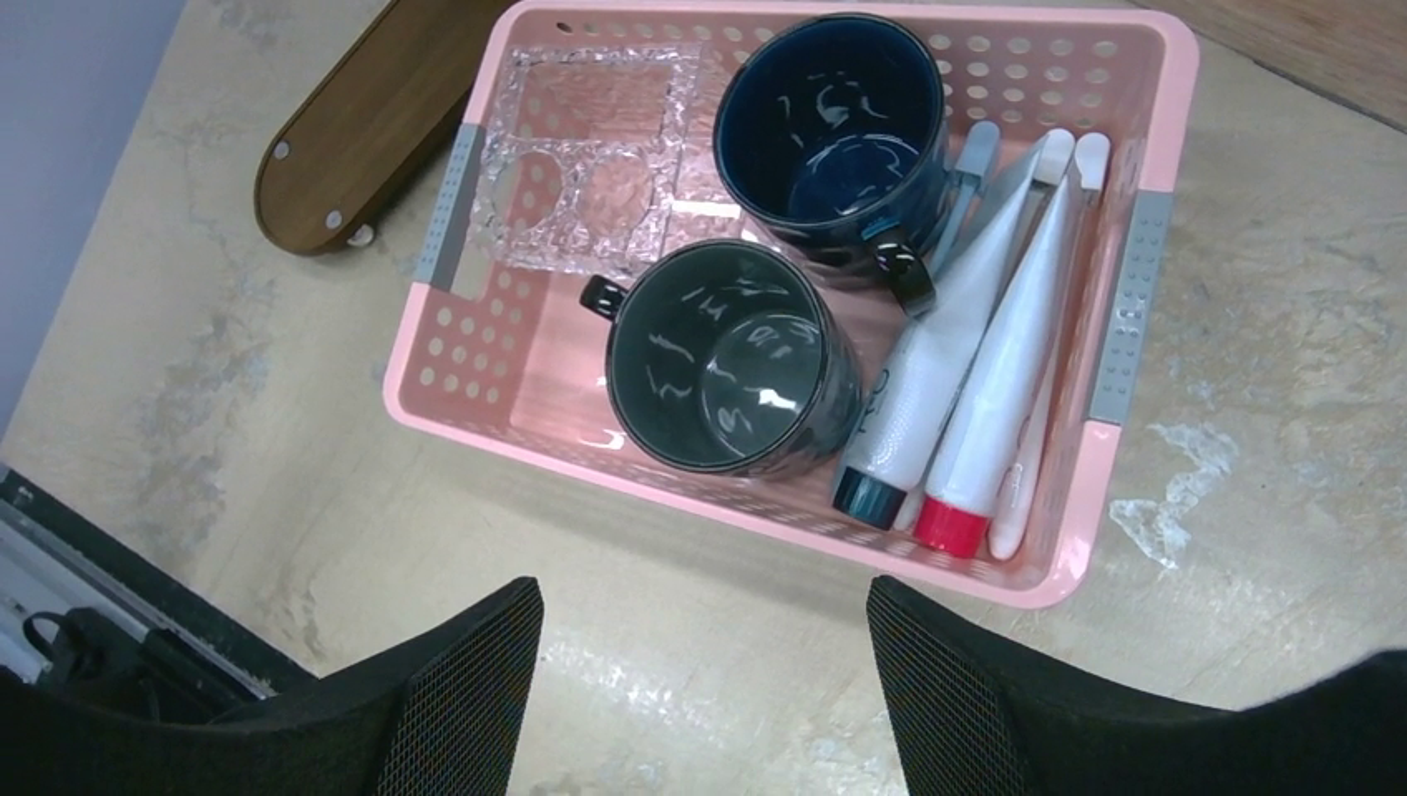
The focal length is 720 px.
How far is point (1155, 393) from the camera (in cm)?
30.0
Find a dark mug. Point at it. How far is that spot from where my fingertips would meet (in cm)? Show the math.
Where the fingertips would meet: at (704, 585), depth ≈ 14.6 cm
Dark mug: at (722, 355), depth ≈ 34.9 cm
Ahead = object depth − fingertip depth = 34.9 − 14.6 = 20.3 cm
Right of the fingertips ≈ 0.5 cm
Down from the fingertips ≈ -6.1 cm
Total distance = √(ahead² + right² + down²) = √(20.3² + 0.5² + (-6.1)²) = 21.2 cm
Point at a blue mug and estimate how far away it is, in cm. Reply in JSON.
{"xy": [832, 125], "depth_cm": 32.7}
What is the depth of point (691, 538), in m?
0.357
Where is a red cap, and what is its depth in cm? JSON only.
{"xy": [951, 529], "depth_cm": 29.1}
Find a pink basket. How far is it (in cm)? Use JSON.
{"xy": [664, 485], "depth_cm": 29.7}
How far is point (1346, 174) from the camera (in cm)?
28.9
